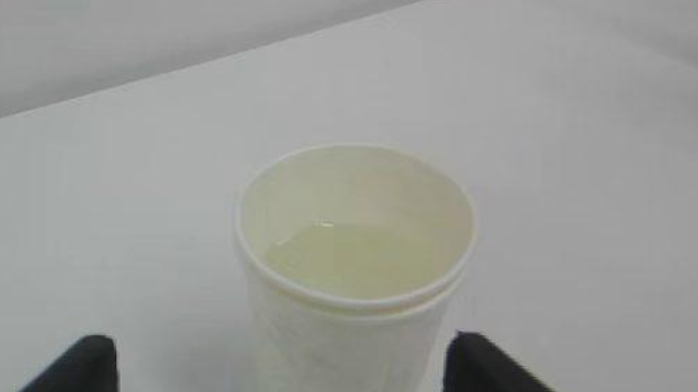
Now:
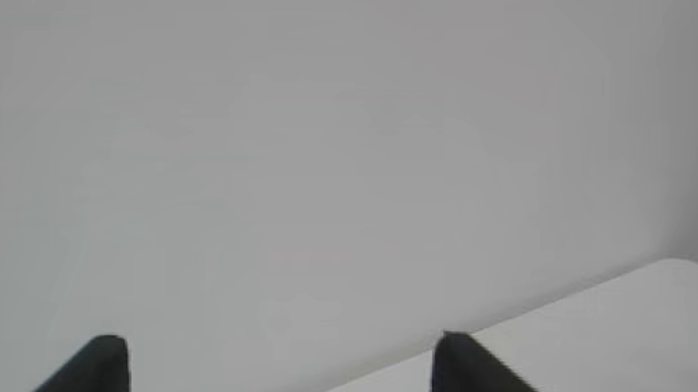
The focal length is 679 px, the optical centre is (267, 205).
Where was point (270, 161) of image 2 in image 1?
out of view
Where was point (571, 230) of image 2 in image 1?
out of view
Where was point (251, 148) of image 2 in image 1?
out of view
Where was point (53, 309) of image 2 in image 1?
out of view
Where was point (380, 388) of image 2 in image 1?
[361, 38]
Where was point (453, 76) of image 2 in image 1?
out of view
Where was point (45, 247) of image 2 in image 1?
out of view
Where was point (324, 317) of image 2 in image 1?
out of view
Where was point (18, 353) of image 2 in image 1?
out of view
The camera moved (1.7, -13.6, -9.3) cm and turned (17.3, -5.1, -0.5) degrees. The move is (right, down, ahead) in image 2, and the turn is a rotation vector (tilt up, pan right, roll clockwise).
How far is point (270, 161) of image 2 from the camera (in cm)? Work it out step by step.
In image 1: out of view, so can't triangulate
Estimated depth ~ 52.1 cm
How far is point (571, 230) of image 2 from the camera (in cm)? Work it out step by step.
In image 1: out of view, so can't triangulate
Estimated depth ~ 74.6 cm
